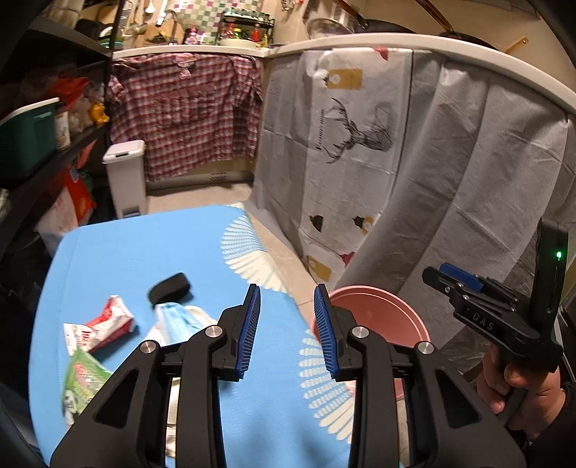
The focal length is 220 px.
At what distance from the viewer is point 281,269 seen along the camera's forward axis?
83.3 cm

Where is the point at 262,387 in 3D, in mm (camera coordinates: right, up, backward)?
(-31, -184, -218)

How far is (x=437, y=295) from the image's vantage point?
0.387 metres

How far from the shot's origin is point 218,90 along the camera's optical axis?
91.1cm

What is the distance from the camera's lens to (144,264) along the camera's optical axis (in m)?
0.331

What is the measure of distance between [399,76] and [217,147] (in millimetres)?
977

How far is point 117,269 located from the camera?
0.304m

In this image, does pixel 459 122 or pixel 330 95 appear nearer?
pixel 459 122

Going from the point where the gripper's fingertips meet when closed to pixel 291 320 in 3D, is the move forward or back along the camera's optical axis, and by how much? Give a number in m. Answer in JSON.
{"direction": "forward", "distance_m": 0.175}

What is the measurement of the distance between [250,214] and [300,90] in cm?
64.7

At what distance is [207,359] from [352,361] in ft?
0.163

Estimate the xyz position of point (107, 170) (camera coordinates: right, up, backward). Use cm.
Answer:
(-77.0, 27.3, -67.7)

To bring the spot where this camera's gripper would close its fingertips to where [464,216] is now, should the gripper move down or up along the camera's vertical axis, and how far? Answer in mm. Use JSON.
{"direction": "up", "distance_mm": 68}

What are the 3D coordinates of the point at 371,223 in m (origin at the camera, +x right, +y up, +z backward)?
(0.221, 0.028, -0.562)

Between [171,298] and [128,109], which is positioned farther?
[128,109]

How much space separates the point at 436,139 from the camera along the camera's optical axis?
32.9 centimetres

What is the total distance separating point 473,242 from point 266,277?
39.5 cm

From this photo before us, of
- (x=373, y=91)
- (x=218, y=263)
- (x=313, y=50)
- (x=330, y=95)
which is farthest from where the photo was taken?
(x=313, y=50)

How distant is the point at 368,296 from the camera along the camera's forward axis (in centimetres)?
43.8

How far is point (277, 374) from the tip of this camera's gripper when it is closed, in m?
0.176

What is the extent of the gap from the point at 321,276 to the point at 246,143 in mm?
857

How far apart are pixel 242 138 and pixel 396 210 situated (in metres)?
1.011

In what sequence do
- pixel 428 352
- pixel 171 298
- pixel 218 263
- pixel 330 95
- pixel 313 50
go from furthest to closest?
1. pixel 313 50
2. pixel 330 95
3. pixel 218 263
4. pixel 171 298
5. pixel 428 352

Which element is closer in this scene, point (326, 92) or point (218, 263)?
point (218, 263)

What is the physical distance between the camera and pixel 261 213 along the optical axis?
110.6 cm

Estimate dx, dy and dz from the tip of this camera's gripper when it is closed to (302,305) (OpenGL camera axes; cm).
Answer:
(4.6, -20.5, -58.6)

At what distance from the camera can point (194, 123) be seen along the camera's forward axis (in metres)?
0.959
